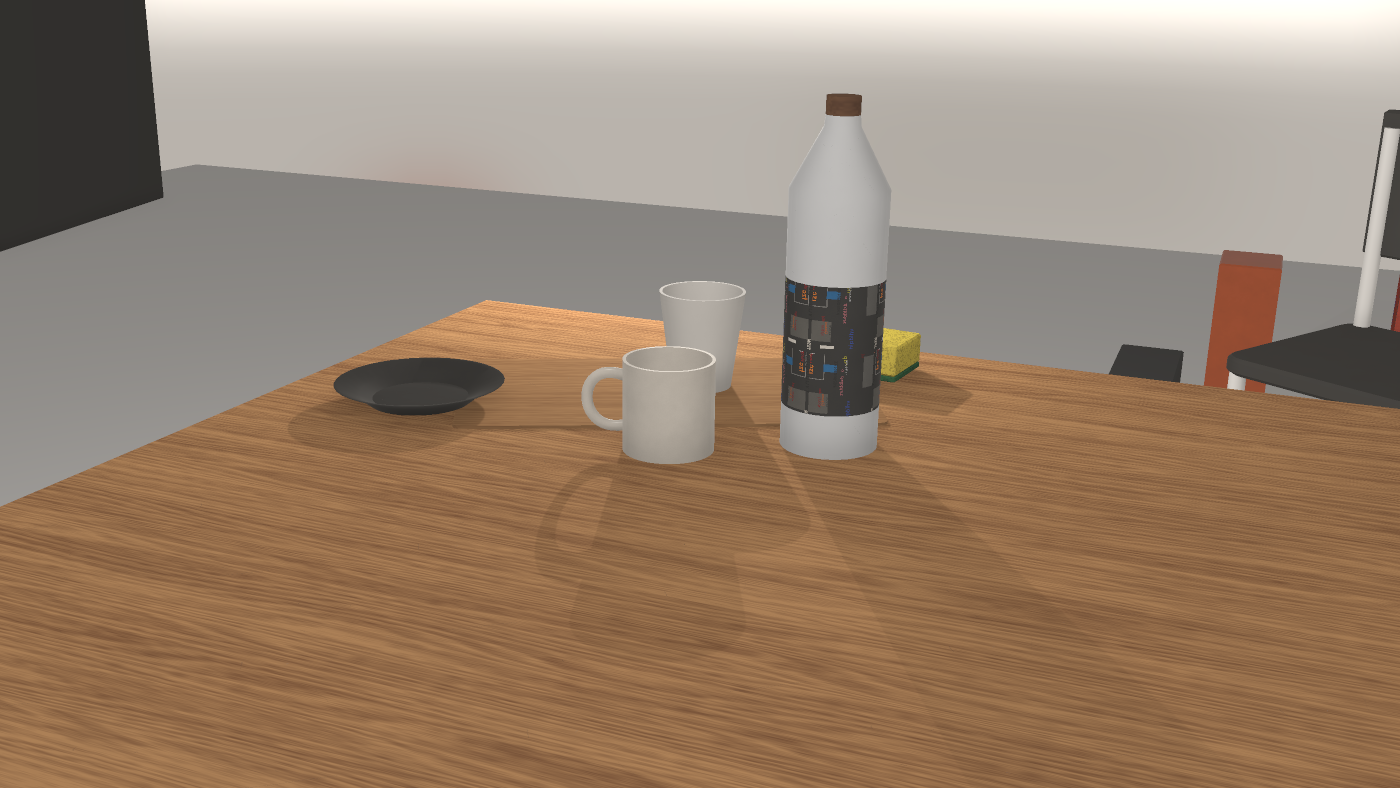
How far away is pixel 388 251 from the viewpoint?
208.99 inches

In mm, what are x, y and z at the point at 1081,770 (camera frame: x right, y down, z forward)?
(210, 208, 791)

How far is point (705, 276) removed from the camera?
500.2cm

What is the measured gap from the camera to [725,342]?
1.415 meters

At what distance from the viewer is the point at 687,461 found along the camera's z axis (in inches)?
49.09

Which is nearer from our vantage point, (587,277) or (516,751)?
(516,751)

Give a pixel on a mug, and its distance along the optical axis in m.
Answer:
(661, 404), 1.228 m

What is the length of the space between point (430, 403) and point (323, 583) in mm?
389

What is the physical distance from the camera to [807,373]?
1.245 metres

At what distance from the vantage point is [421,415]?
1349mm

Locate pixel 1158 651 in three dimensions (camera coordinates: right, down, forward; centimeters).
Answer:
(29.6, 16.6, 92.7)

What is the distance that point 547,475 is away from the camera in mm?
1212

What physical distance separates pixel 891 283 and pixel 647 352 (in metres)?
3.742

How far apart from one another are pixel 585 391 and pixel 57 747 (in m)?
0.571

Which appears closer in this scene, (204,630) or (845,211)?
(204,630)

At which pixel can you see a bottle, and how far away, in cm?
(835,291), 121.6 cm

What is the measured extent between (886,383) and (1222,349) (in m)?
2.374

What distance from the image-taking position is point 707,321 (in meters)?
1.397
